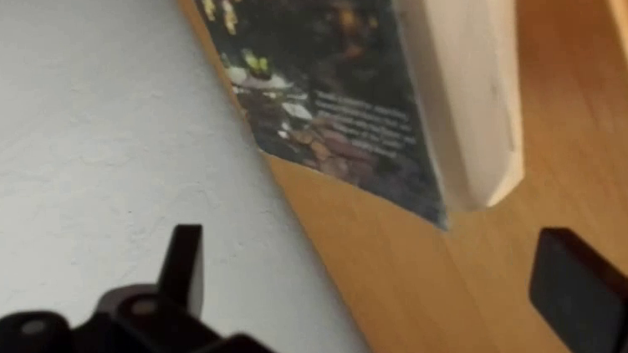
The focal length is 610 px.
Q1. In this picture, how far from the camera is the spot at pixel 295,345 in centimeters?
A1. around 46.6 centimeters

Q2. Tell me: the spot at pixel 416,349 or the spot at pixel 528,42, which is nearer the camera?
A2. the spot at pixel 528,42

Q3. What depth would a depth sensor at the camera report for the spot at pixel 166,150 in centimeters?
A3. around 39.5 centimeters

Q4. From the camera, how far is the spot at pixel 110,60 in centimeters?
A4. around 37.0 centimeters

Q5. Looking at this photo, what's the depth of the spot at pixel 169,172 in centimeters?
A5. around 39.7 centimeters

Q6. Is the spot at pixel 211,210 less than 98 centimeters from the camera?
A6. yes

